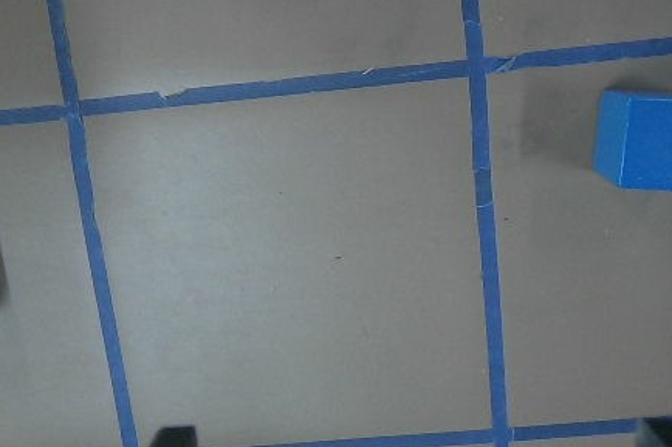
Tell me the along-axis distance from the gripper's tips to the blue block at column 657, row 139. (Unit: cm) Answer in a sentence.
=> The remaining forward travel before the fingers are even with the blue block at column 657, row 139 is 22.5 centimetres.
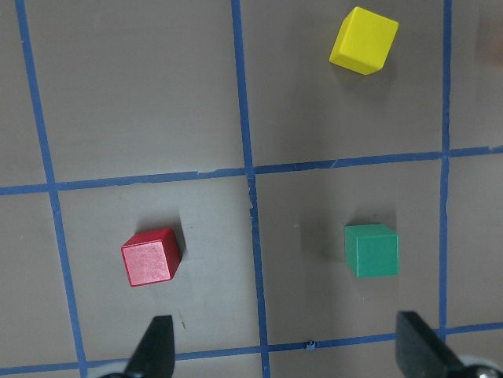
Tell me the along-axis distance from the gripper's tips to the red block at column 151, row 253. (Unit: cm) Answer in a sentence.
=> The remaining forward travel before the fingers are even with the red block at column 151, row 253 is 23.9 centimetres.
